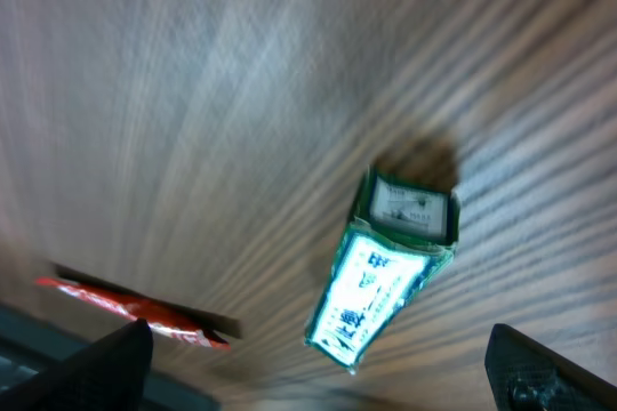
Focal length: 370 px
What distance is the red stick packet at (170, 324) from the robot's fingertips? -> 20.3 cm.
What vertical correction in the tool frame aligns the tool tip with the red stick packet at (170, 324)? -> 11.5 cm down.
